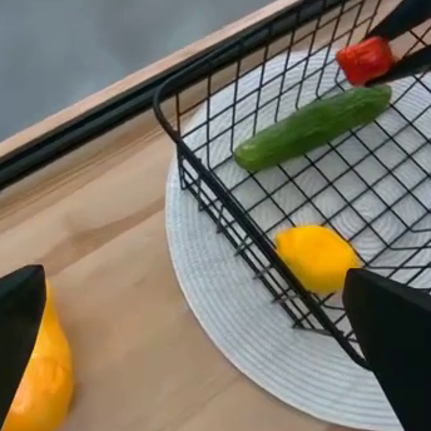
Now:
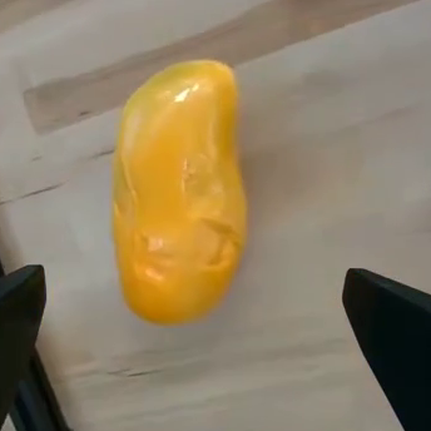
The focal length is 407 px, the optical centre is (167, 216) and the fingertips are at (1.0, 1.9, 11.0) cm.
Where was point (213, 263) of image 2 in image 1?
[53, 388]
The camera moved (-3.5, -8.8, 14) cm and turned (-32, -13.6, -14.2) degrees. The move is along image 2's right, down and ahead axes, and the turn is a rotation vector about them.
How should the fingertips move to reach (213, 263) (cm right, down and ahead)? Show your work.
Same point in image 1: (53, 388)
Lens distortion: small
With the camera's turn undone = (53, 388) rotated by (32, 13.6, 14.2) degrees = (150, 132)
Parallax in y = 132 − 263 = -131 px
Pixels from centre = 132 − 216 = -84 px
Depth = (focal length × move down − pixels from centre × move ahead) ÷ parallax = (407 × (-8.8) − (-84) × 14) ÷ (-131) = (-3581.6 − (-1176)) ÷ (-131) = -2405.6 ÷ (-131) = 18.4 cm
Right of the camera = (x − centre x) × depth ÷ focal length = (213 − 167) × 18.4 ÷ 407 = 2.1 cm
Down from the camera = (y − centre y) × depth ÷ focal length = (263 − 216) × 18.4 ÷ 407 = 2.1 cm
From the fingertips = (right, down, depth) − fingertips = (2.1, 2.1, 18.4) − (1.0, 1.9, 11.0) = (1.1, 0.2, 7.4) cm
Would the fingertips close on that exact spot? no
